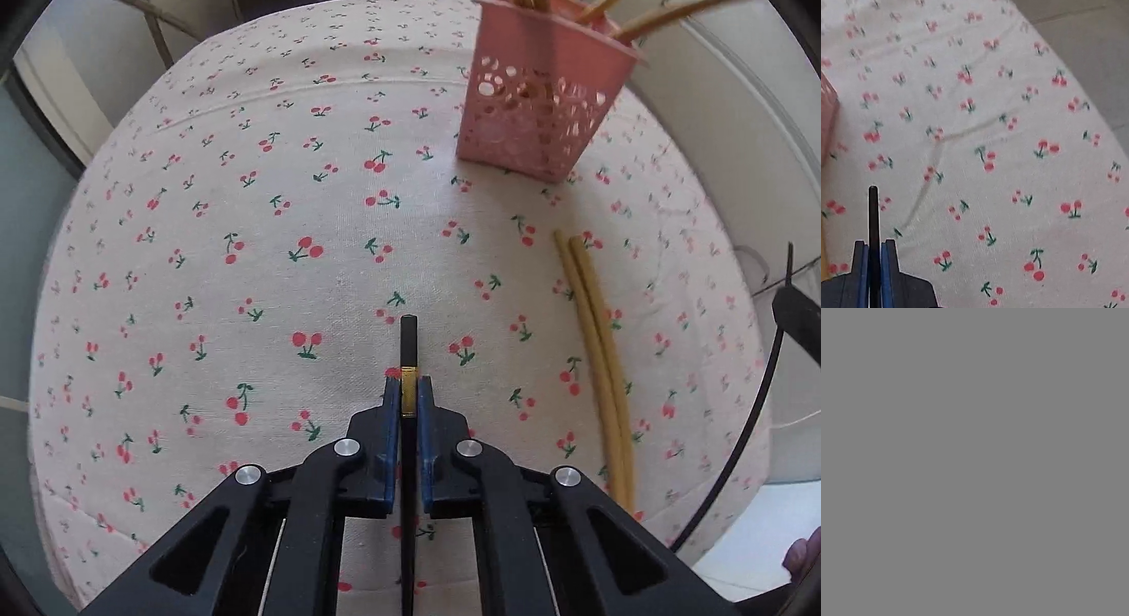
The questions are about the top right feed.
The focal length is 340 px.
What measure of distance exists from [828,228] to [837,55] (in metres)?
0.175

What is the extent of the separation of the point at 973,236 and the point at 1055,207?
0.178 feet

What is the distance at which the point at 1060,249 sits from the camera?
0.190 metres

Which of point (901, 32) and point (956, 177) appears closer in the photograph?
point (956, 177)

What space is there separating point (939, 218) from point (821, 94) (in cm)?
13.1

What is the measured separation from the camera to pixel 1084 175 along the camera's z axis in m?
0.212

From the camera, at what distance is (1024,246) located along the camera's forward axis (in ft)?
0.633

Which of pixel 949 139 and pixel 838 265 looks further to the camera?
pixel 949 139

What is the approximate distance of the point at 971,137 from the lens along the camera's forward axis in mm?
235

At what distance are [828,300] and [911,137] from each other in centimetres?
17.0

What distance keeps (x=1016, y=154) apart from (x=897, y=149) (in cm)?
8.3

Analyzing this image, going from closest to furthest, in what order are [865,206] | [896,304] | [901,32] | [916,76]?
[896,304] < [865,206] < [916,76] < [901,32]

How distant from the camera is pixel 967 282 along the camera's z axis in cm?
18.4

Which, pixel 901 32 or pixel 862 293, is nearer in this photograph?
pixel 862 293

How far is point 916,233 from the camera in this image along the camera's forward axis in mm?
202

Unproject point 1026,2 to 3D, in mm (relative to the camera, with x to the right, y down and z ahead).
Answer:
(140, -345, 724)

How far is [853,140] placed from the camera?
24.1cm

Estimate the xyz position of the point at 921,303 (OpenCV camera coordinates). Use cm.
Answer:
(-1.2, 3.9, 8.1)

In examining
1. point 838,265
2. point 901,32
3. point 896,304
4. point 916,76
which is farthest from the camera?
point 901,32

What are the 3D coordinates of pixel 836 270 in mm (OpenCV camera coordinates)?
(-86, 75, 190)

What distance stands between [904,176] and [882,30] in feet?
0.542

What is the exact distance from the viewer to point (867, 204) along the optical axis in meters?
0.213

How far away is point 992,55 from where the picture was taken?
0.274m
